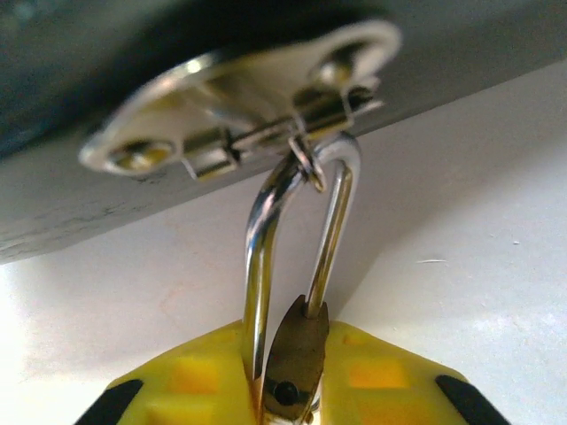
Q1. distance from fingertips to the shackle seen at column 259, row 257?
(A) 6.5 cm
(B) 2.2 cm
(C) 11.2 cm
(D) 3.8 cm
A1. (D) 3.8 cm

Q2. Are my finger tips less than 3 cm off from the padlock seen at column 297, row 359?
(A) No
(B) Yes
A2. (B) Yes

